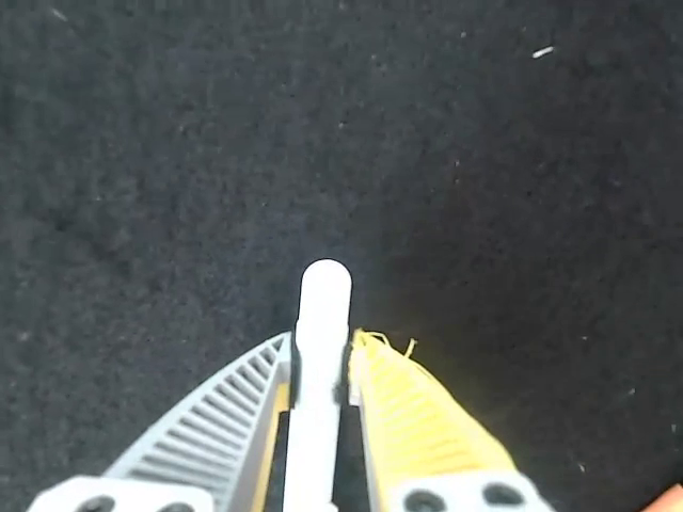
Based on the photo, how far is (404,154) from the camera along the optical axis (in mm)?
103

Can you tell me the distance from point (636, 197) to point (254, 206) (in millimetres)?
84

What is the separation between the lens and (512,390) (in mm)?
120

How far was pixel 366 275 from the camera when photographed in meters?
0.111

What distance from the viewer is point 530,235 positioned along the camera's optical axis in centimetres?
10.9

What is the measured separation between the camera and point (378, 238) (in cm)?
10.9

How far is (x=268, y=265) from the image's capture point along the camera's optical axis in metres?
0.110

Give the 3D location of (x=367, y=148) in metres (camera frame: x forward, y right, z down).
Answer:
(0.103, 0.008, -0.022)

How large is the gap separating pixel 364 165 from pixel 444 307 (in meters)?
0.038

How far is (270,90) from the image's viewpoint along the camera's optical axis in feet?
0.327

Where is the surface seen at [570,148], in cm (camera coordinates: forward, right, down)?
(10.4, 5.1, -2.2)

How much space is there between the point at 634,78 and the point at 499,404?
7.9cm

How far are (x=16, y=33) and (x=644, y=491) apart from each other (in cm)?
18.4

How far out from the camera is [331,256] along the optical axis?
0.111m

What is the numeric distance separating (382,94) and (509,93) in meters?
0.026

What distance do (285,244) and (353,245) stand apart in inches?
0.61

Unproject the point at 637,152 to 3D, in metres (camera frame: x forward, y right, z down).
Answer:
(0.104, 0.066, -0.021)

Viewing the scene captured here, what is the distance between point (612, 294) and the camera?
0.115 metres
